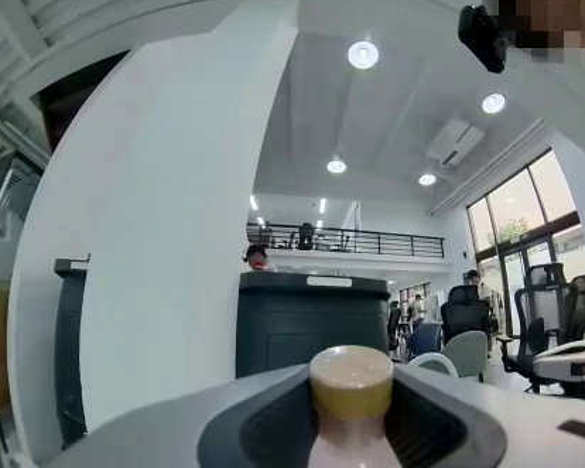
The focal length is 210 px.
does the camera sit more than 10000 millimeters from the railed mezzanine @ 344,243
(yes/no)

No

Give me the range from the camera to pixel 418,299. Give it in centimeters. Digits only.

516.0

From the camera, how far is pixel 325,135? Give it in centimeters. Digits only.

484.0

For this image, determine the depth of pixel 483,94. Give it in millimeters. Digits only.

2809

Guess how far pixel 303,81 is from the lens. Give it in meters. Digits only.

3.823

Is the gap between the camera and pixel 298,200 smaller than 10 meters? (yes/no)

Yes

